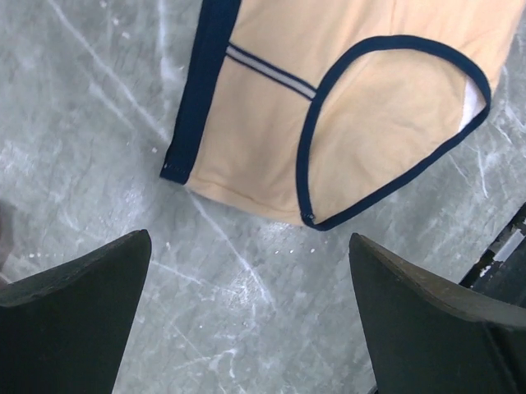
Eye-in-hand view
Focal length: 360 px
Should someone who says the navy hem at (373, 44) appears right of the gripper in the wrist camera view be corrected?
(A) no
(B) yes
(A)
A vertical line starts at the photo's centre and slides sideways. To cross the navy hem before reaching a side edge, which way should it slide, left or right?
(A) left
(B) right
(B)
